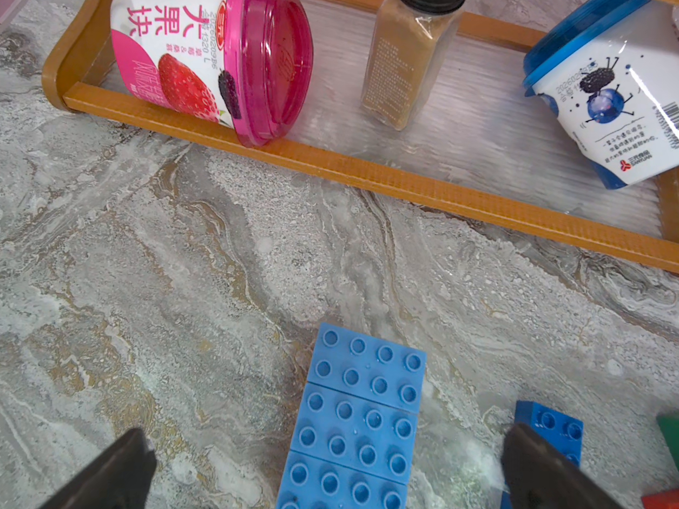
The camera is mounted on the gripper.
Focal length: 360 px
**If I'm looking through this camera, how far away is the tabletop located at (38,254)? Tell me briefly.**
The tabletop located at (38,254) lies at roughly 24.4 cm from the camera.

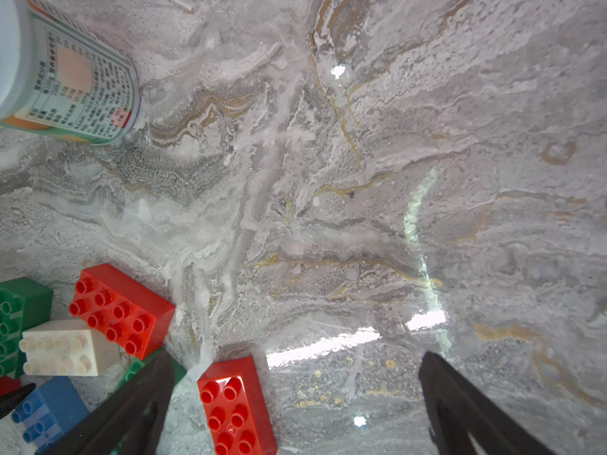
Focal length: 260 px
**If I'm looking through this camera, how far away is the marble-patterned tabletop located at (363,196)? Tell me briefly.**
The marble-patterned tabletop located at (363,196) lies at roughly 15.1 cm from the camera.

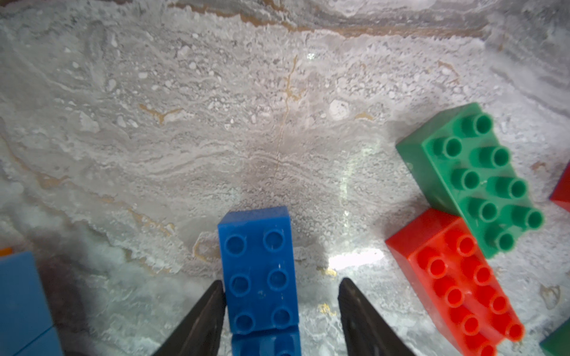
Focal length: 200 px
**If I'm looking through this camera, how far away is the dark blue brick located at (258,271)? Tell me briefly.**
The dark blue brick located at (258,271) lies at roughly 8.7 cm from the camera.

